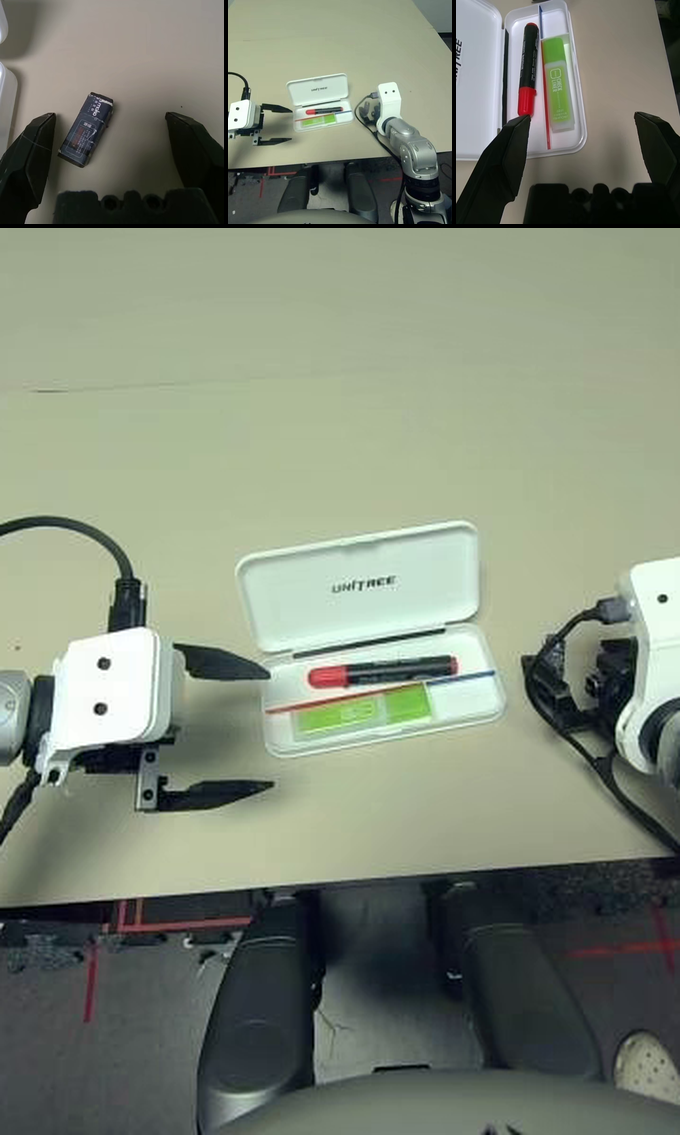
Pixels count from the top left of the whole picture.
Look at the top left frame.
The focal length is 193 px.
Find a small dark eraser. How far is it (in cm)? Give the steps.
Pixel: (87, 129)
Endpoints: (70, 162), (105, 96)
Apparent span = sqrt((105 - 70)^2 + (162 - 96)^2) = 75 px
Actual span ≈ 4.2 cm
Distance from the camera = focal length * actual span / apparent span = 193 * 4.2 / 75 = 10.8 cm
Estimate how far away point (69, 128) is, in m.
0.122
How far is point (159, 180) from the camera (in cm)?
11.0
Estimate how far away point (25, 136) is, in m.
0.089
